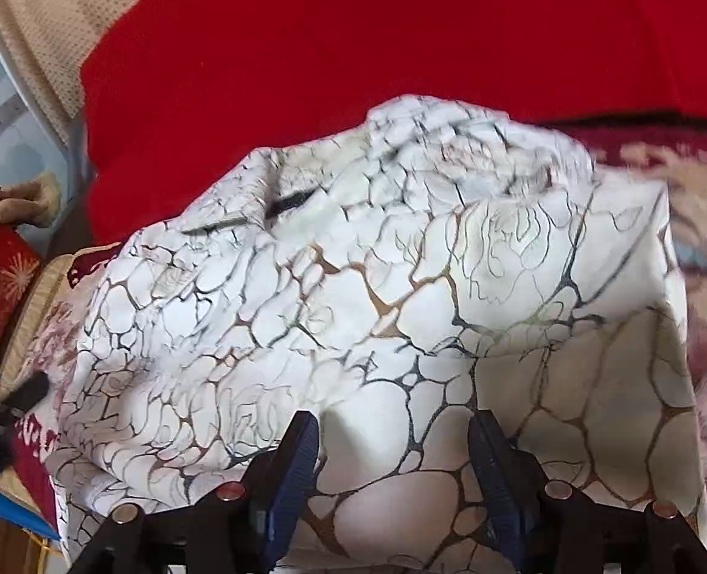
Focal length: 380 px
<question>Find the distance between point (479, 469) and the camera.</question>
<answer>approximately 9.2 cm</answer>
<question>Point (330, 256) is how far from point (385, 508)?</question>
<answer>approximately 12.4 cm</answer>
<question>which of point (330, 256) and point (438, 36) does the camera see from farther away</question>
<answer>point (438, 36)</answer>
<question>How much extra depth does point (424, 402) have over point (385, 508)?</question>
<answer>approximately 2.6 cm</answer>
<question>What's the depth to point (381, 421)?</question>
<answer>approximately 12.6 cm</answer>
<question>How far does point (197, 69) lie from the point of view of this shot?</question>
<answer>approximately 52.9 cm</answer>
<question>If you stretched a string from point (381, 421) straight to point (424, 402), how long would it be?</question>
<answer>approximately 1.7 cm</answer>
